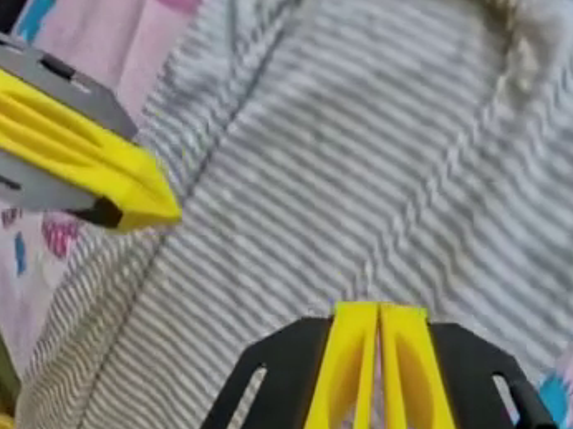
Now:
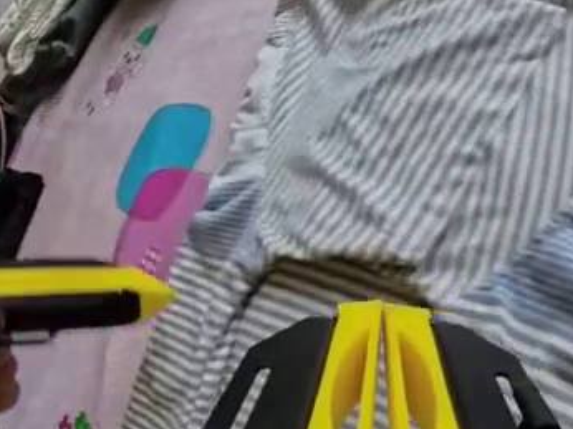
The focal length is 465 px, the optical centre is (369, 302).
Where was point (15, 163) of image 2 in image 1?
out of view
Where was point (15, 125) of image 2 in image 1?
out of view
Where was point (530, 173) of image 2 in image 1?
out of view
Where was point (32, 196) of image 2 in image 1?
out of view
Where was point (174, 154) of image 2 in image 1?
out of view
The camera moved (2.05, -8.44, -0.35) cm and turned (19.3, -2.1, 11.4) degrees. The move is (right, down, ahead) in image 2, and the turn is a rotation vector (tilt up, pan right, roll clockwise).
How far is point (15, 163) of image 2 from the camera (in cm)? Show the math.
In image 1: out of view, so can't triangulate
Estimated depth ≈ 71.0 cm
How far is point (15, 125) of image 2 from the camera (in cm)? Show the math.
In image 1: out of view, so can't triangulate
Estimated depth ≈ 76.6 cm
